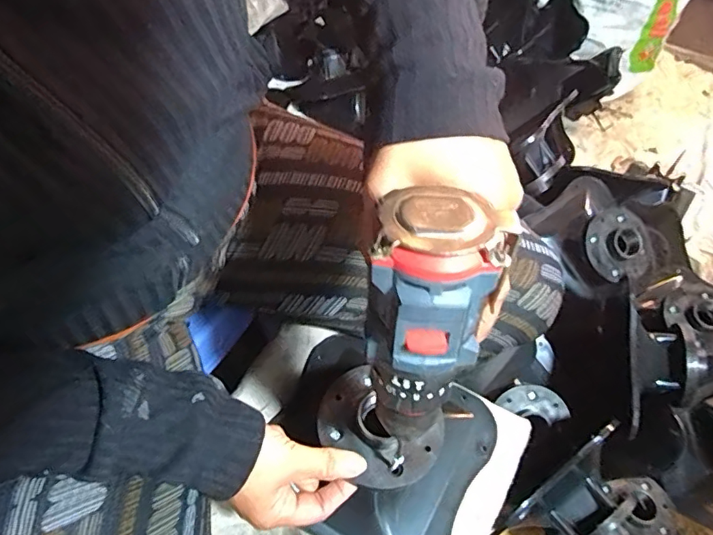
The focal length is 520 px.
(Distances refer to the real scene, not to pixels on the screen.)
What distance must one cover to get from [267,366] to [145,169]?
300 millimetres

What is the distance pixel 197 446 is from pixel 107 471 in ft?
0.18

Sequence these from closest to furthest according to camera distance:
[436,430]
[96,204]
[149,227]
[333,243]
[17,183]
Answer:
1. [17,183]
2. [96,204]
3. [149,227]
4. [436,430]
5. [333,243]

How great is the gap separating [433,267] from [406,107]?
8.9cm

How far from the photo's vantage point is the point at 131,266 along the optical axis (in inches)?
11.98

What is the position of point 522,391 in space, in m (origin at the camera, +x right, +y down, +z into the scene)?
(0.201, 0.151, 0.629)

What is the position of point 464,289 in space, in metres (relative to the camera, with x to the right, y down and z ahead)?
(0.046, 0.010, 0.223)

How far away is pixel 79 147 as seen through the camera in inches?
7.60

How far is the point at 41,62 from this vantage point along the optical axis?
0.18m

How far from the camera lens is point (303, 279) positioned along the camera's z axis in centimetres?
46.7

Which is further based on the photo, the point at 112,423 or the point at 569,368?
the point at 569,368

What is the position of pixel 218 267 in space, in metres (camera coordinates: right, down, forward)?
(-0.122, 0.001, 0.457)

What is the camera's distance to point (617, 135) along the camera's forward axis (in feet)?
3.93

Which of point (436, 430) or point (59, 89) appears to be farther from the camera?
point (436, 430)

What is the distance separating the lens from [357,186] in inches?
18.27

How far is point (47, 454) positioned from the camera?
296 millimetres

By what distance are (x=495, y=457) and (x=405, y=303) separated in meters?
0.30

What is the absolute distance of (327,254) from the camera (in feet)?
1.51

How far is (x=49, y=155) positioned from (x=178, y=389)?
0.19 metres

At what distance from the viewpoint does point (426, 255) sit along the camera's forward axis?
0.21 meters

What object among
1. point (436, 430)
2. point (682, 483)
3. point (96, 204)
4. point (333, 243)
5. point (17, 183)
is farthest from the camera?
point (682, 483)

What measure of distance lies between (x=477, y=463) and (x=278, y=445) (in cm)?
19.8

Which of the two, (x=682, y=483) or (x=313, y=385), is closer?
(x=313, y=385)
